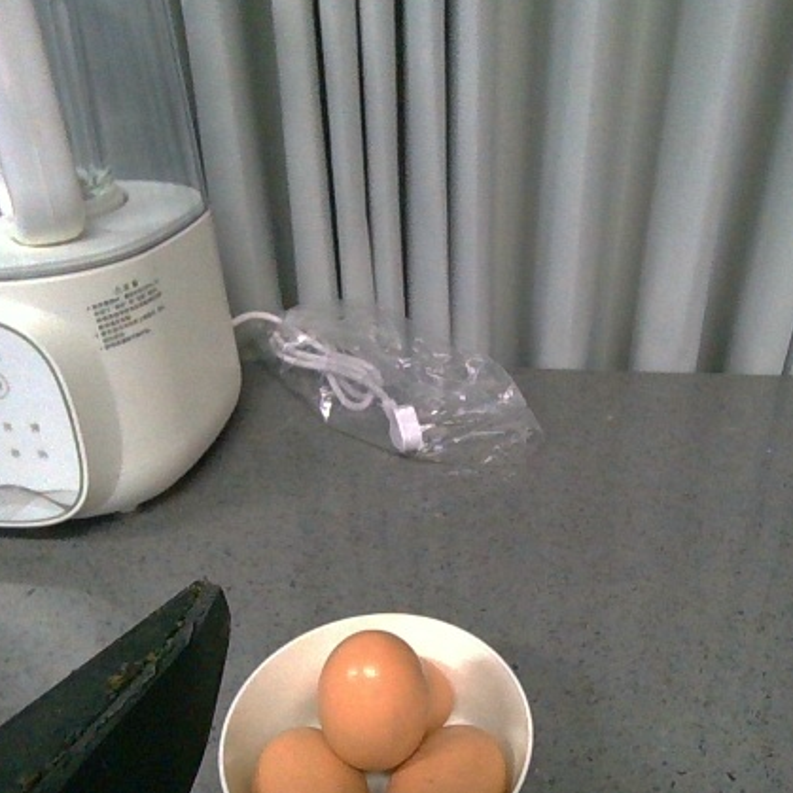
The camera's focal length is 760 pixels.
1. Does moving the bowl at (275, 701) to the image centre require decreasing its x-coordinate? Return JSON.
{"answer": "no"}
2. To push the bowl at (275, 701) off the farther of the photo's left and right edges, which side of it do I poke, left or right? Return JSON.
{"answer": "left"}
